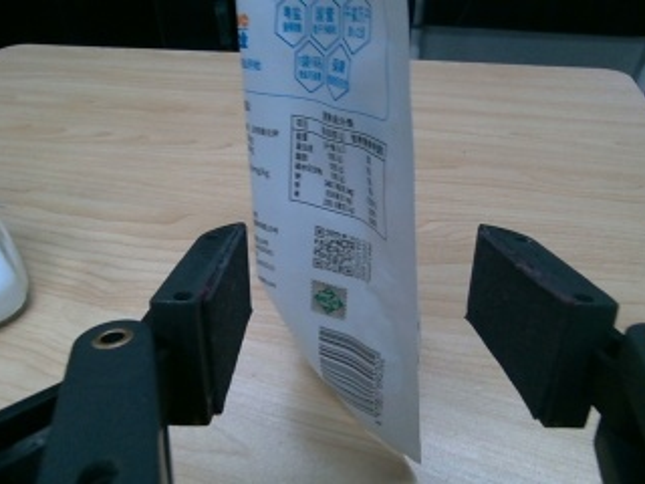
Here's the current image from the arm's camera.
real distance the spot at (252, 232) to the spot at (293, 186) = 0.136 m
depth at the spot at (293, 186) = 0.136 m
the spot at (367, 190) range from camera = 0.118 m
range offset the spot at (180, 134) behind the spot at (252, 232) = 0.112 m
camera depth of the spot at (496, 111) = 0.383 m
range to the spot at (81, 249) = 0.264 m
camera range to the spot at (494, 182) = 0.298 m
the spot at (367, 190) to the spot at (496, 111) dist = 0.316 m
